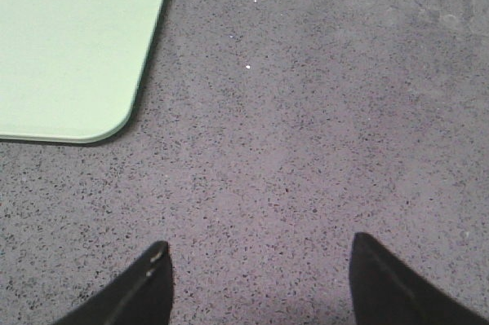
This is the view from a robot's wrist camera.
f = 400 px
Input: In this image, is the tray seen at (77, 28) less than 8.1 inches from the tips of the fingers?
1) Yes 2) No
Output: 2
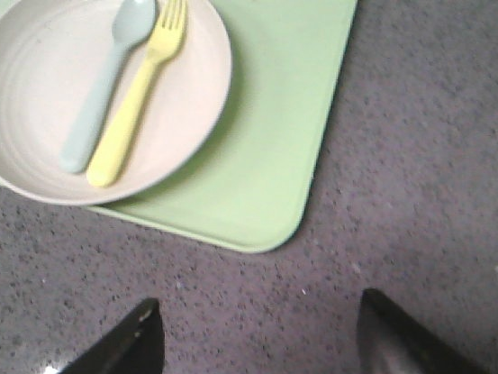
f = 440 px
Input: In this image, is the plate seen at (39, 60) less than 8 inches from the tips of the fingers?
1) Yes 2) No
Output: 2
